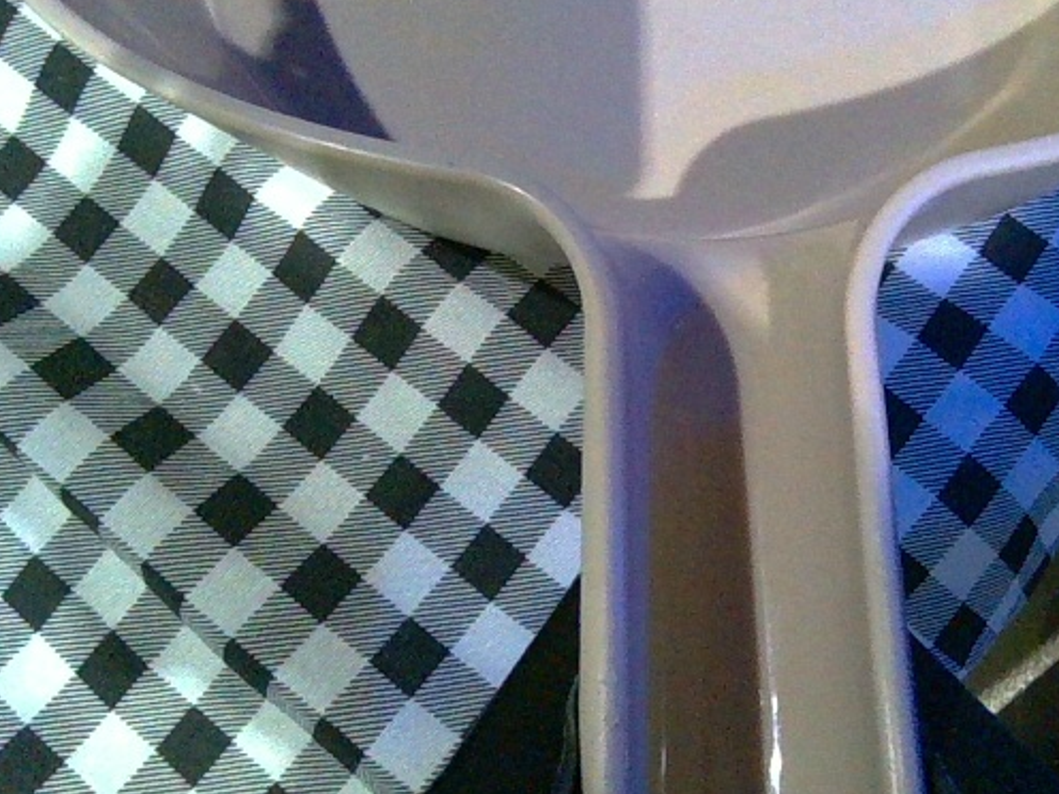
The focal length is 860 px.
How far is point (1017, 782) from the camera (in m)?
0.07
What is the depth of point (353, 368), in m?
0.15
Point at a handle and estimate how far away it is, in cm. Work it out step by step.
Location: (752, 780)
Endpoints: (584, 587), (893, 565)
Size in the image = √((893 − 584)² + (587 − 565)²) = 310 px
Real size ≈ 2.8 cm
Distance from the camera = focal length × real size / size in the image = 860 × 2.8 / 310 = 7.8 cm
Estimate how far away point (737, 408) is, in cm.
9.4
